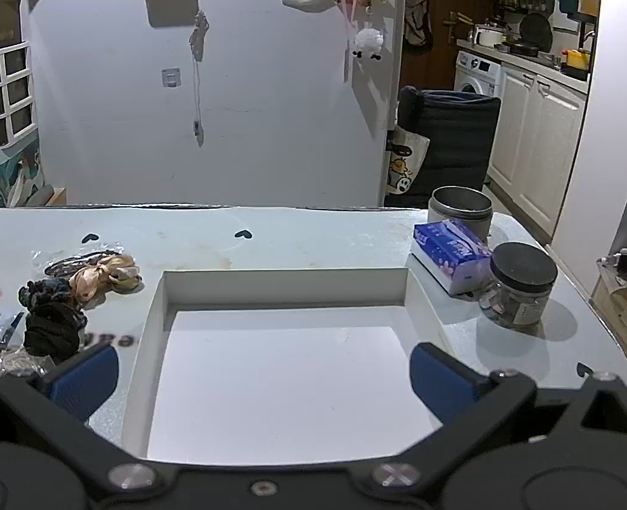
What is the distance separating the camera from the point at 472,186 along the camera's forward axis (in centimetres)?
160.3

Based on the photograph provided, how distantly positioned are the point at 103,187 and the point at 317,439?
1282 mm

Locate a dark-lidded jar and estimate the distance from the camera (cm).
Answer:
[519, 287], 53.4 cm

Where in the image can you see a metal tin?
[461,208]

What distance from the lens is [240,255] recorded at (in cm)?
68.3

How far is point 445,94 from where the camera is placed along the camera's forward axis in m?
1.429

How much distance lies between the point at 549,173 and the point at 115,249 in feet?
7.165

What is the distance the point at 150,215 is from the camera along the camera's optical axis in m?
0.771

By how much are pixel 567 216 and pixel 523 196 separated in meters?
0.486

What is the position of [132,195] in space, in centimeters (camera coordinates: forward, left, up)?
(142.1, 60.4, 19.8)

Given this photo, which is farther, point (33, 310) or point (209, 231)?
point (209, 231)

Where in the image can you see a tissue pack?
(452, 254)

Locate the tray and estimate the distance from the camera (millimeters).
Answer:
(283, 281), 573 millimeters

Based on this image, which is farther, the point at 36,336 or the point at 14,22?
the point at 14,22

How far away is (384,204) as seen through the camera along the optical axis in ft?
5.205

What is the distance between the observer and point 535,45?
8.392 feet

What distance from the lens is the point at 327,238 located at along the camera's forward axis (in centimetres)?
74.2

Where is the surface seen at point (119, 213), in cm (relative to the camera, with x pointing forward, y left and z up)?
(76.9, 35.3, 7.5)

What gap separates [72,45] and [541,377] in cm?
144.2

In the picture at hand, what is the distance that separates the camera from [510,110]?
2.477m

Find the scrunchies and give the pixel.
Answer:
(56, 321)

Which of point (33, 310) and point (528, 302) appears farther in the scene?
point (528, 302)
